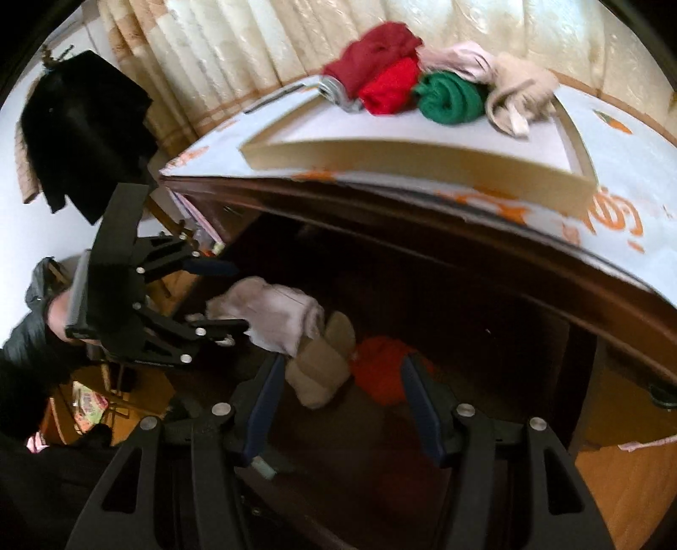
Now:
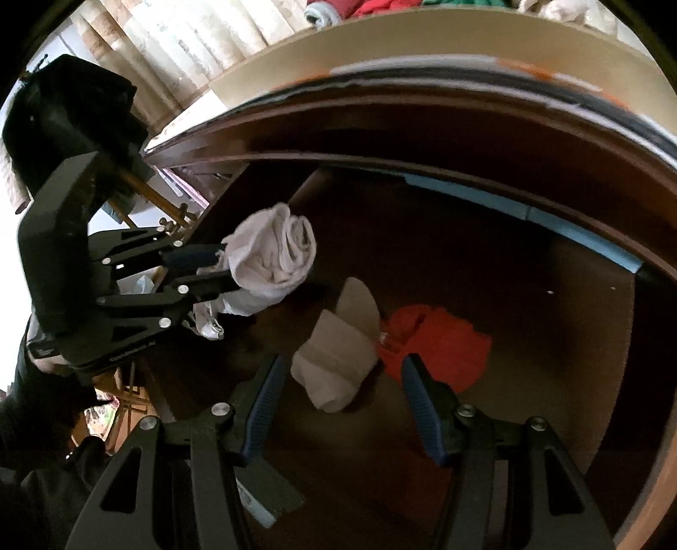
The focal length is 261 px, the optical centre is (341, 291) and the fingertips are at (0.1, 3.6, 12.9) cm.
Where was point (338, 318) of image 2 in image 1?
[323, 340]
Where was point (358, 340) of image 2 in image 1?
[336, 358]
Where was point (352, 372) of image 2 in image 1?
[330, 382]
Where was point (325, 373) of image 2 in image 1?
[311, 381]
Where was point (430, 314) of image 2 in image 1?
[390, 343]
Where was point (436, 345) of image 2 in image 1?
[392, 365]
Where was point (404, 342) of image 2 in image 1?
[370, 362]
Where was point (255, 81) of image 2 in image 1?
[277, 157]
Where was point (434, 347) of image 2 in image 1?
[391, 367]
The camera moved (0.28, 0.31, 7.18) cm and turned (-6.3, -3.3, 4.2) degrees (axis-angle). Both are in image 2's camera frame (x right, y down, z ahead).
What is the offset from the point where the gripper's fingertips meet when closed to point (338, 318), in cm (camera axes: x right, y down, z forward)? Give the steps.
Match in image 1: (323, 340)
Lens distortion: small
With the camera's turn undone = (323, 340) rotated by (6.3, 3.3, -4.2) degrees = (341, 311)
Shift in y = 311 - 318 = -7 px, too small to triangulate
Depth ≈ 17.8 cm
Right of the camera = (x - centre x) × depth / focal length = (338 - 341) × 17.8 / 261 = -0.2 cm
Down from the camera = (y - centre y) × depth / focal length = (318 - 291) × 17.8 / 261 = 1.8 cm
From the fingertips = (right, down, depth) - fingertips = (-0.2, 1.8, 17.8) - (0.1, 3.6, 12.9) = (-0.3, -1.8, 4.9) cm
Would closing now pinch that exact spot? no
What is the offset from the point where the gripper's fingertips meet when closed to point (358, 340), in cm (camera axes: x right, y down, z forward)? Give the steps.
Match in image 1: (336, 358)
Lens distortion: too large to triangulate
Depth ≈ 17.0 cm
Right of the camera = (x - centre x) × depth / focal length = (358 - 341) × 17.0 / 261 = 1.1 cm
Down from the camera = (y - centre y) × depth / focal length = (340 - 291) × 17.0 / 261 = 3.2 cm
From the fingertips = (right, down, depth) - fingertips = (1.1, 3.2, 17.0) - (0.1, 3.6, 12.9) = (1.0, -0.4, 4.1) cm
Would closing now pinch that exact spot? no
